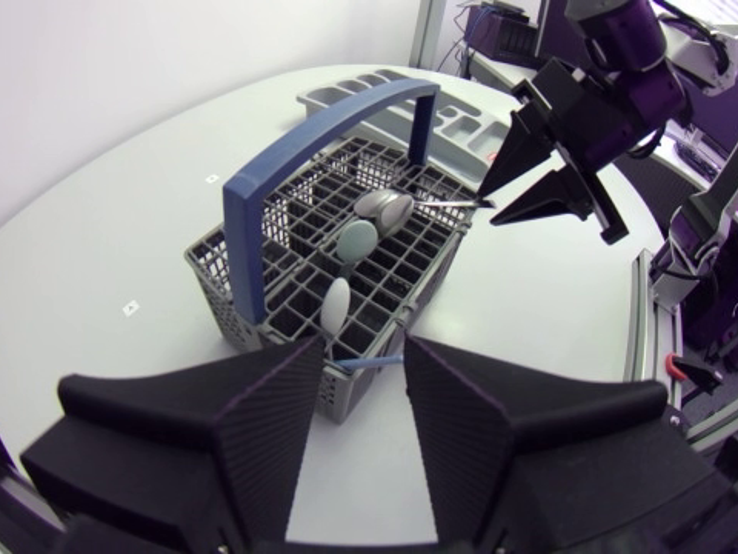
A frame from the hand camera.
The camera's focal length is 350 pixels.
Q: Camera-to-point at (485, 131) range?
Options: 0.595 m | 1.124 m
A: 0.595 m
Q: Need the farther of the point at (418, 102) and the point at (189, 320) from the camera.
Options: the point at (189, 320) | the point at (418, 102)
A: the point at (189, 320)
Q: hey which is further back, the point at (340, 228) or the point at (225, 151)
Options: the point at (225, 151) | the point at (340, 228)
A: the point at (225, 151)
Q: ok so the point at (231, 45) and the point at (560, 370), which one is further away from the camera in this shot
Options: the point at (560, 370) | the point at (231, 45)
A: the point at (231, 45)
